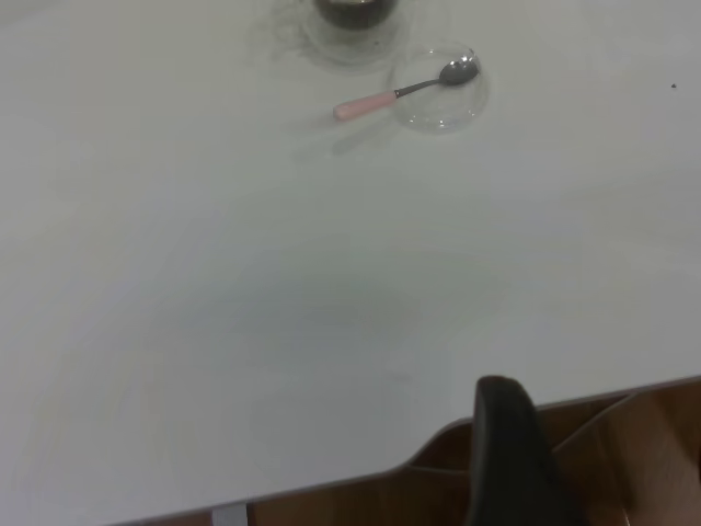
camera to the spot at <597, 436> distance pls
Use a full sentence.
The distance between the camera and the spot at <597, 436> comes out to 1.27 m.
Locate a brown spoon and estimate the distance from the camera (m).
This photo doesn't show any brown spoon.
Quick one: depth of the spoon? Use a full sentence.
The depth of the spoon is 0.57 m.
